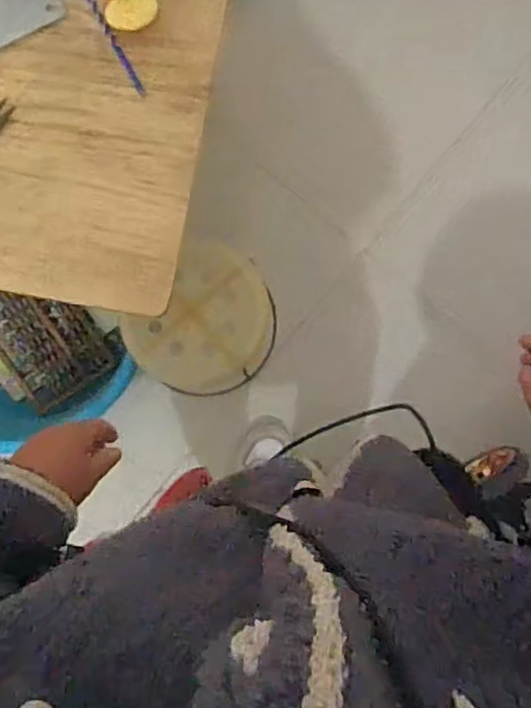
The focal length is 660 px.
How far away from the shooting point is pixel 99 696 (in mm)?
222

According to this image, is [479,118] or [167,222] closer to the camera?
[167,222]

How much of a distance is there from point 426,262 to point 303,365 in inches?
11.50

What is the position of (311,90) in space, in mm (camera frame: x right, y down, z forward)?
(82, -505, 1283)

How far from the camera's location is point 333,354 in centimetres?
124.2

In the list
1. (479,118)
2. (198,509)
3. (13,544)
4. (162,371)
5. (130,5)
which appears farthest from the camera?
(479,118)

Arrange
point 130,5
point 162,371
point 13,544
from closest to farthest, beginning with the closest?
point 13,544, point 130,5, point 162,371

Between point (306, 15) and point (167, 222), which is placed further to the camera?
point (306, 15)

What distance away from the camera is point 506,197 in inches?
49.54

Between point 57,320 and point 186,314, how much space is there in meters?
0.34

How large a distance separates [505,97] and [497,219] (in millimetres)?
213

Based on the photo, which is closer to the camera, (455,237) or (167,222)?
(167,222)

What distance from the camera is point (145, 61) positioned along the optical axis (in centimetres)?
72.1

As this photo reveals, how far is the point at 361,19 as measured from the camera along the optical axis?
121.7 cm

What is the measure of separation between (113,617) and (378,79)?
117.6 cm

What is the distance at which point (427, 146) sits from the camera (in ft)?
4.01

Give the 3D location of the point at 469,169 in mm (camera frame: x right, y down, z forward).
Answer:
(360, -333, 1243)

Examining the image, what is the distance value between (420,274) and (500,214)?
180 millimetres

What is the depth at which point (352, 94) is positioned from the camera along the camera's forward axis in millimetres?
1258

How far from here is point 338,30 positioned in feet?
4.06

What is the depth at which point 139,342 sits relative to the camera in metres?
0.99

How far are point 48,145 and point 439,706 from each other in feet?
2.27

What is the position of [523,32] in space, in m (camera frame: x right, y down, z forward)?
(0.444, -0.563, 1.218)
